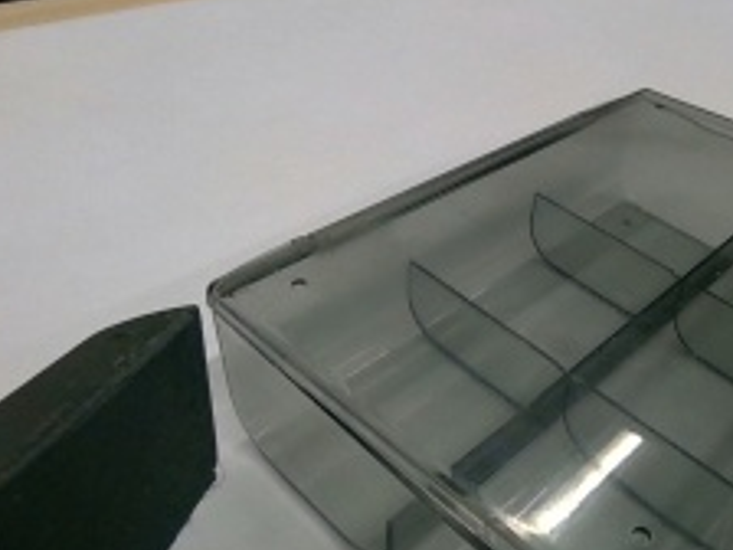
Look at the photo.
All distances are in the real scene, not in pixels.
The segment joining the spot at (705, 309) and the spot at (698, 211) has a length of 0.07 m.
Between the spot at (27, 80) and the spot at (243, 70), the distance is 0.09 m.
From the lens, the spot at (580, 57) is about 0.41 m away.
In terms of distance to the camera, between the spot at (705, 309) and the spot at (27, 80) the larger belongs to the spot at (27, 80).
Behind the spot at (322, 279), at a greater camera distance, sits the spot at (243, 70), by 0.18 m.
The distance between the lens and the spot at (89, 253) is 0.26 m.
